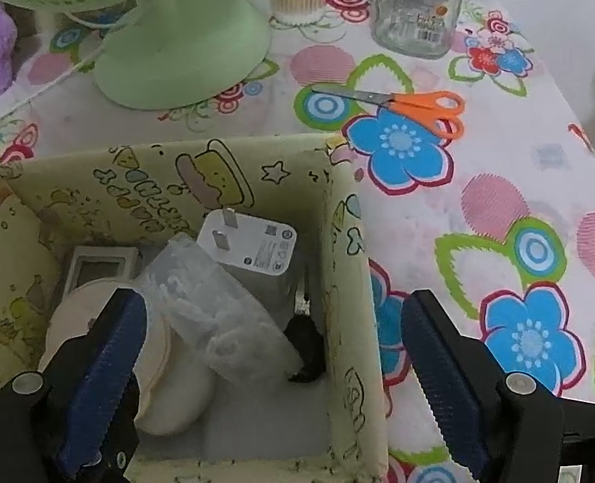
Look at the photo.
Question: Give me the direct distance from point column 289, row 105 to point column 115, row 347. Measure in millimeters.
Answer: 276

Question: Does point column 76, row 426 fall at a range of less than 43mm from the camera? Write 1 for yes and 0 for no.
Answer: 0

Question: Give the depth of point column 115, row 347 relative to the camera. Measure in millimeters.
Answer: 94

Question: Is it point column 420, row 70 or point column 174, row 473 that's closer to the camera?
Answer: point column 174, row 473

Question: What's the distance from my viewpoint to point column 529, row 219? Measure in millimeters.
Answer: 277

Question: What distance is point column 122, row 447 from the camera at? Measure in millimeters.
Answer: 101

